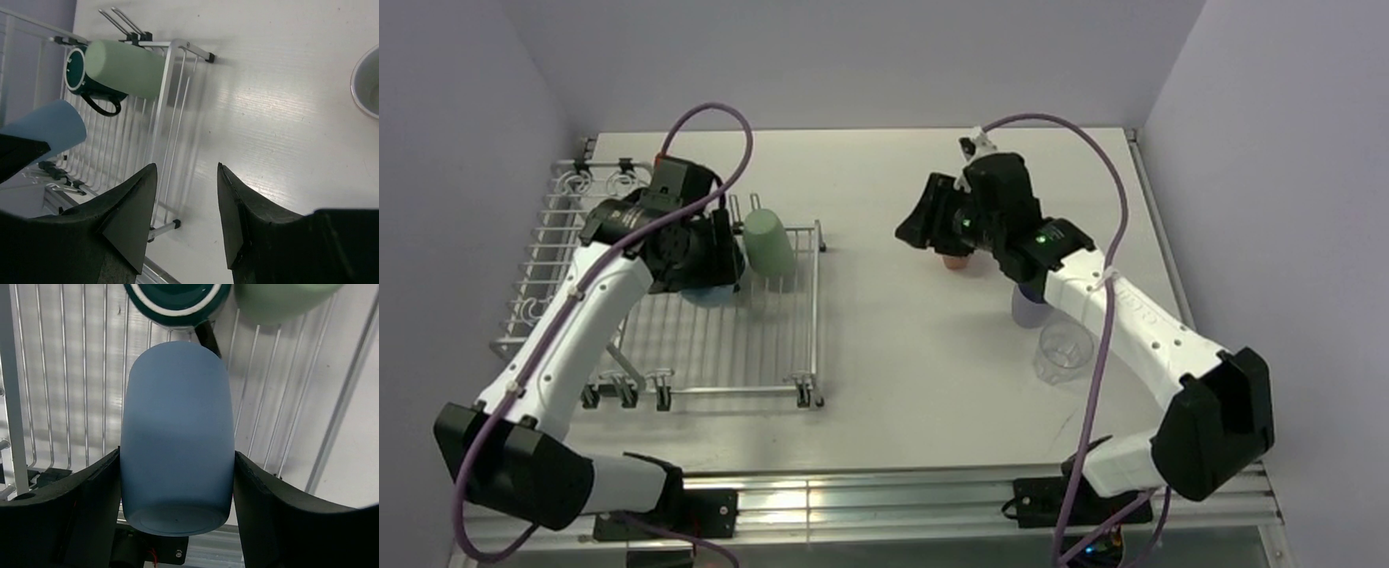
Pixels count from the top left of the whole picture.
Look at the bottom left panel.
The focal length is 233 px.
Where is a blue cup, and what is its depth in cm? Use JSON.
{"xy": [175, 432], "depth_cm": 11.4}
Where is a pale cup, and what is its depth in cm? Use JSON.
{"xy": [279, 299], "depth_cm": 16.2}
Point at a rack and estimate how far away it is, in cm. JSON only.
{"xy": [59, 373], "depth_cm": 31.4}
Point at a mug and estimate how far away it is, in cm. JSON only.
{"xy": [178, 299], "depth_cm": 16.4}
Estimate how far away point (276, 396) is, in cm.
32.0
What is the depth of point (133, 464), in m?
0.116
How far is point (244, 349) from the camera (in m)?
0.299
